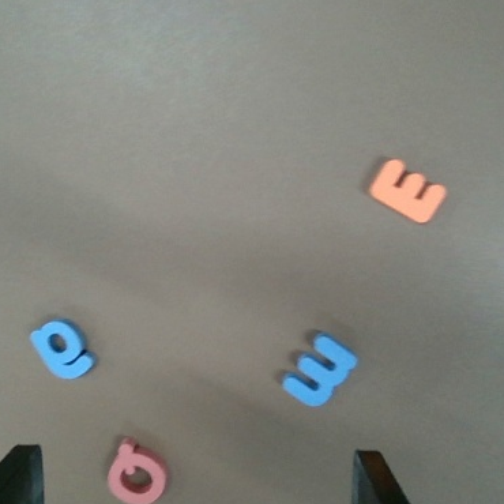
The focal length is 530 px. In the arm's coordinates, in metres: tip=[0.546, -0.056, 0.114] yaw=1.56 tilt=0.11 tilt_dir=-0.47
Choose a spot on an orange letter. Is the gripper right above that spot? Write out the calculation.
Orange letter: pixel (407, 195)
Spot straight below the gripper: (223, 348)
Gap right in the image ≈ 0.091 m
Gap up in the image ≈ 0.081 m
Image right, in the arm's axes = (cos(yaw), sin(yaw)) = (cos(1.56), sin(1.56)) = (0.011, 1.000)
Image up, in the arm's axes = (-sin(yaw), cos(yaw)) = (-1.000, 0.011)
Move = gap right × image right + gap up × image up = 0.091 × (0.011, 1.000) + 0.081 × (-1.000, 0.011) = (-0.080, 0.092) m
Goal = tip + move = (0.546, -0.056) + (-0.080, 0.092) = (0.466, 0.036) m
Distance to move = √((-0.080)² + 0.092²) = 0.122 m
Lined up (within 0.02 m)? 0.122 ≥ 0.02, so no
